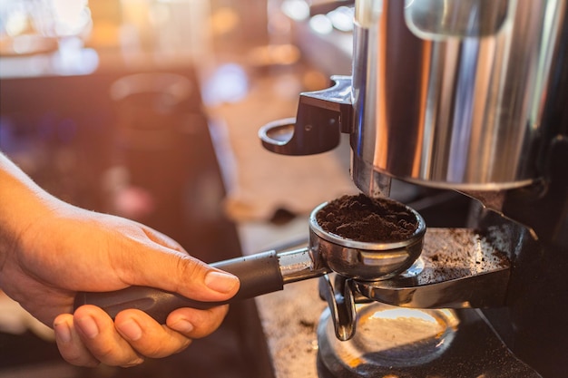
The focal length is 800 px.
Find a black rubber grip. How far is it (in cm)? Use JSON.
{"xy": [167, 302], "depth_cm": 46.8}
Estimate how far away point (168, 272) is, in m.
0.471
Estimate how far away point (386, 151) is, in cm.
40.2
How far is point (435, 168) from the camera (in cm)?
38.8
